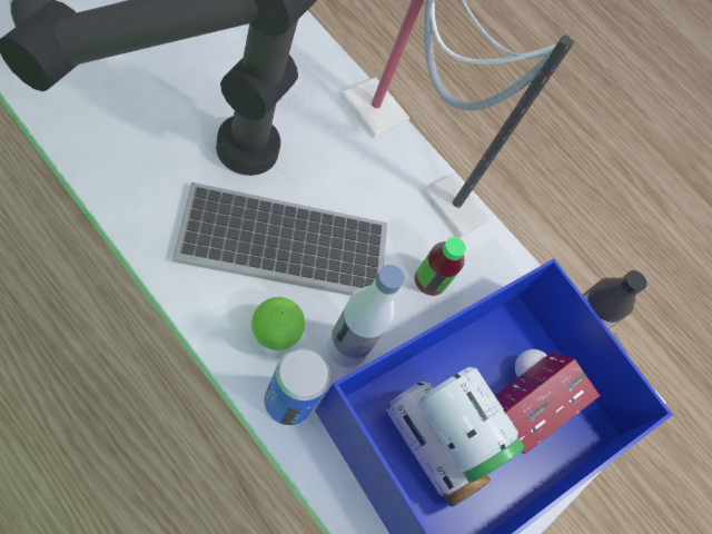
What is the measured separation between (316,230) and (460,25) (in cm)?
154.5

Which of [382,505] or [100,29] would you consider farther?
[382,505]

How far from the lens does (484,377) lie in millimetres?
1060

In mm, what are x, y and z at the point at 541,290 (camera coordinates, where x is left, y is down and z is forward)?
(-275, 35, 1085)

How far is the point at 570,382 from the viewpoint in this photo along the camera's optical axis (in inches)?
37.49

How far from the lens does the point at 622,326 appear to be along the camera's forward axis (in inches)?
78.83

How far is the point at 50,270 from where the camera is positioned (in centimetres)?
169.7

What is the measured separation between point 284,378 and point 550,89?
179.0cm

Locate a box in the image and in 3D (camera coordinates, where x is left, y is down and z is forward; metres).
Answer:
(545, 397), at (-0.246, 0.169, 0.948)

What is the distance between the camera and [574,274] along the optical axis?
2.044 metres

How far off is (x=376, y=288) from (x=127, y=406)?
3.149ft

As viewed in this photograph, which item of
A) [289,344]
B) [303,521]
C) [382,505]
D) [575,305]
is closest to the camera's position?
[382,505]

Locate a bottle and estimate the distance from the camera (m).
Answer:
[365, 318], 0.889 m

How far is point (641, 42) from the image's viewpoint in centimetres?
256.1

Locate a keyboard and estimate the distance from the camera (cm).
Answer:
(279, 240), 106.9 cm

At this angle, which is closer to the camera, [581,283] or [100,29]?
[100,29]

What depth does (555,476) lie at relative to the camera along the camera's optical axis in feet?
3.336

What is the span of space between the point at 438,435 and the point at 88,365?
100.9 centimetres

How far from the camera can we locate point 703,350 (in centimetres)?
202.9

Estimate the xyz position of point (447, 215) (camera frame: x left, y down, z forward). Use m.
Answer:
(-0.145, -0.082, 1.159)
